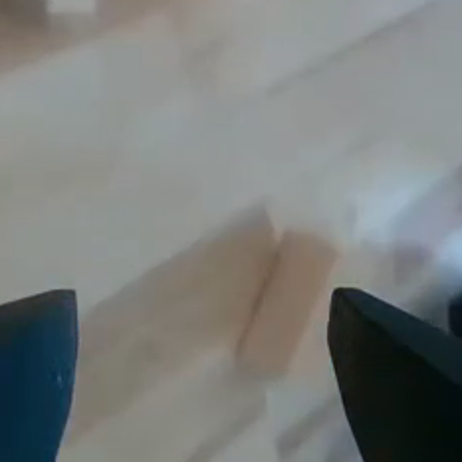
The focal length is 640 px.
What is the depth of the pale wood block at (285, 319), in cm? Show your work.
True size ≈ 6.4 cm
Edge pixels: (264, 374), (319, 238)
Size in the image = √((319 − 264)² + (374 − 238)²) = 147 px
Depth = focal length × true size ÷ size in the image = 640 × 6.4 ÷ 147 = 27.9 cm
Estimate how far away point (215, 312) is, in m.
0.265
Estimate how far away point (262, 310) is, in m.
0.280
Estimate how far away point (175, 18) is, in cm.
22.3
